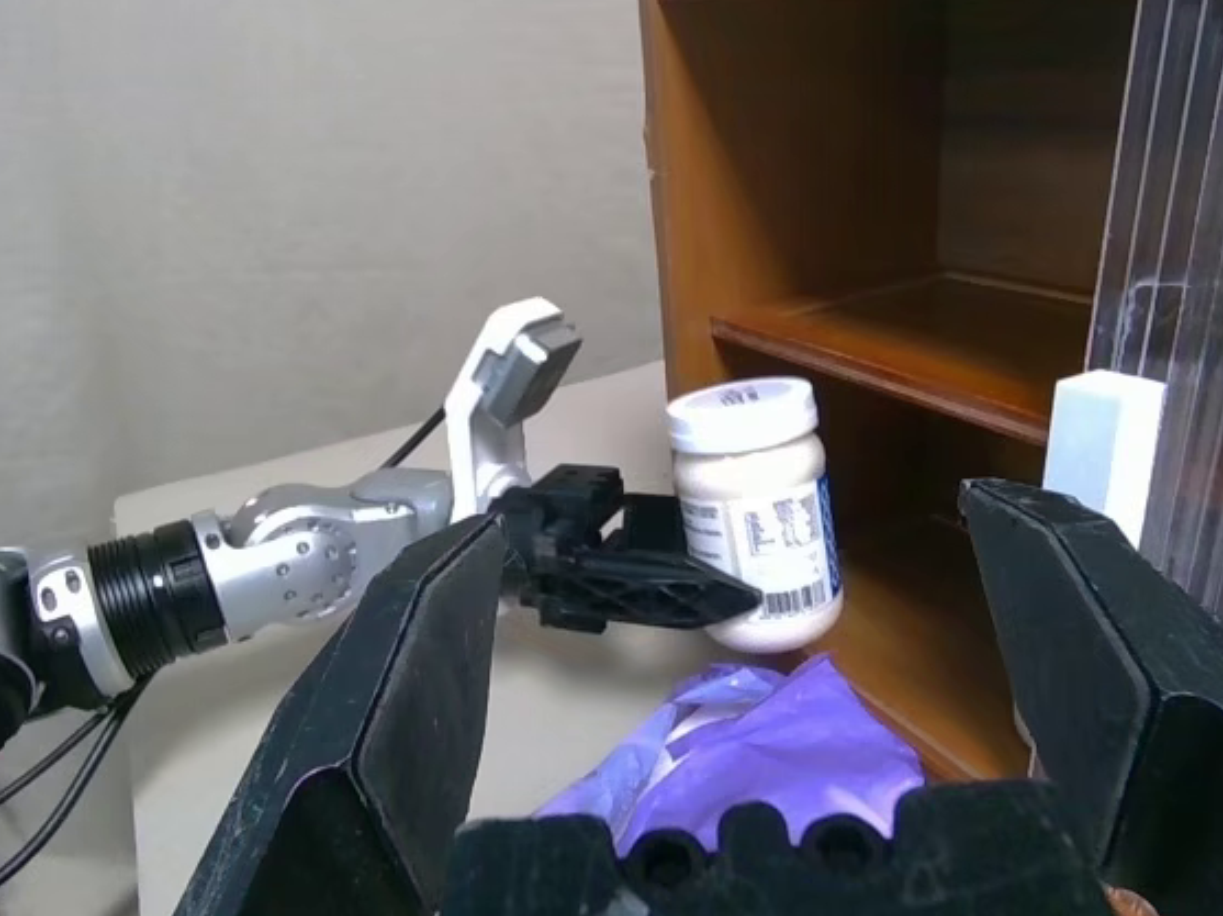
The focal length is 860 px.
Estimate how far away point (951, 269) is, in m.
0.504
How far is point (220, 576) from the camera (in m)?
0.330
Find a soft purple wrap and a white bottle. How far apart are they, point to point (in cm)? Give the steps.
Soft purple wrap: at (747, 734), depth ≈ 27.3 cm
White bottle: at (752, 460), depth ≈ 30.3 cm
Offset across the image ≈ 8.8 cm
Depth offset = 30.3 − 27.3 = 3.0 cm
Total distance = √(offset across the image² + depth offset²) = √(8.8² + 3.0²) = 9.3 cm
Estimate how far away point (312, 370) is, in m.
0.910
